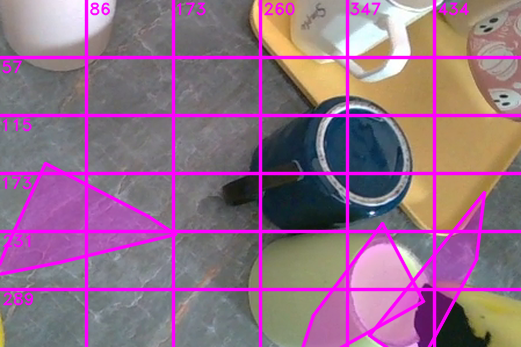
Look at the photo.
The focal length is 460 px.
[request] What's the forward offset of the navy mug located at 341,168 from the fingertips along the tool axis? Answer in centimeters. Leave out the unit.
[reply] 18.3
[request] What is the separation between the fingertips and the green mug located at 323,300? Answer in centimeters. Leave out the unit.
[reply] 18.2
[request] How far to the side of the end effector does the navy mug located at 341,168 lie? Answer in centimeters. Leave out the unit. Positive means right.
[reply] +8.5
